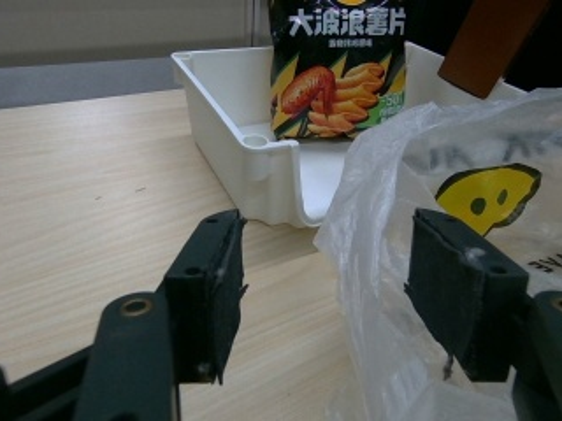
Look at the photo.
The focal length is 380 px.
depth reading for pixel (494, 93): 33.4cm.
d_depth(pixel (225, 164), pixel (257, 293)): 5.0cm.
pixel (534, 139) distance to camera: 23.0cm.
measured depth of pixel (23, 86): 197.4cm.
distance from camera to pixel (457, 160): 22.4cm.
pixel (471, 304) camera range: 7.2cm.
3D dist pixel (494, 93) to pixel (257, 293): 27.5cm.
